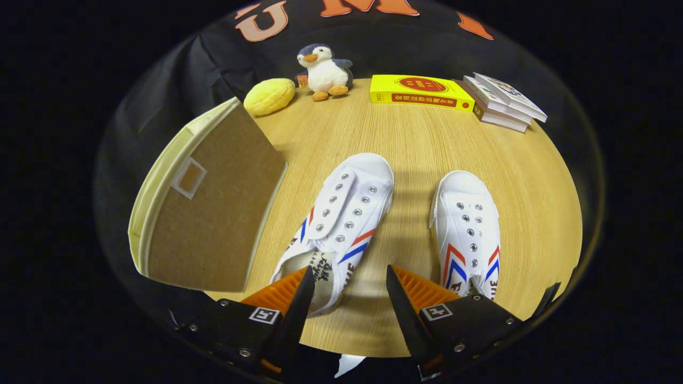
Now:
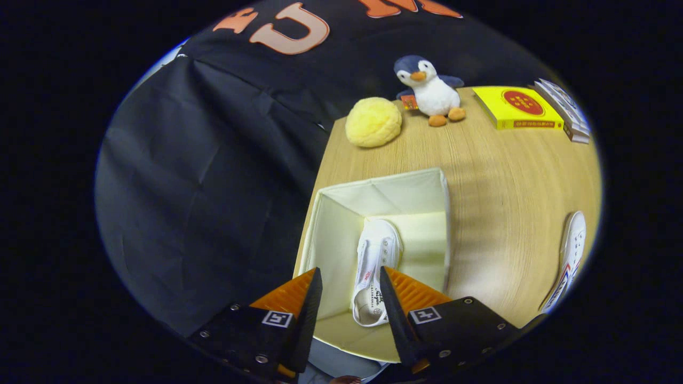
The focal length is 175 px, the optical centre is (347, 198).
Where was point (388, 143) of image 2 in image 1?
[273, 113]
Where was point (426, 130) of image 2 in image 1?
[307, 104]
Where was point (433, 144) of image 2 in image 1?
[303, 113]
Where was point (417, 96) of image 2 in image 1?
[309, 76]
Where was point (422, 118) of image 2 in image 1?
[311, 97]
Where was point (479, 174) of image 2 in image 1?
[327, 133]
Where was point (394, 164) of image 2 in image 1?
[266, 128]
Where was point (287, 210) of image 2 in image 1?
hidden
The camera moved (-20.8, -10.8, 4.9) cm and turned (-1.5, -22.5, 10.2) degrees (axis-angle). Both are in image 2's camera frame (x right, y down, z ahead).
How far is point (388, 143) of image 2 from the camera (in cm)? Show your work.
Match in image 1: (273, 113)
Lens distortion: too large to triangulate
Depth ≈ 45.9 cm
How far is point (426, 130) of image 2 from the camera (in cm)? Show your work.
Match in image 1: (307, 104)
Lens distortion: too large to triangulate
Depth ≈ 39.7 cm
